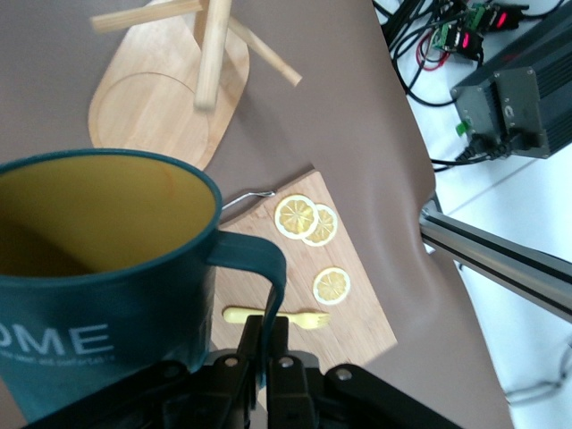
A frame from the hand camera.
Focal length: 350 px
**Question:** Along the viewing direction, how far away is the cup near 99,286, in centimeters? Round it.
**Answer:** Around 8 cm

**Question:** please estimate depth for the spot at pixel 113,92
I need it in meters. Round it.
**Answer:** Around 0.37 m

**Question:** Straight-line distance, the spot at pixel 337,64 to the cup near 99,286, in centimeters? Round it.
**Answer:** Around 42 cm

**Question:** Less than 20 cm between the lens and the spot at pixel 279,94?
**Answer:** Nope

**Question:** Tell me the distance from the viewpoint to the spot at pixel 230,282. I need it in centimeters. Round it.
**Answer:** Around 46 cm

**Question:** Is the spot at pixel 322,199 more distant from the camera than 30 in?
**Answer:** Nope

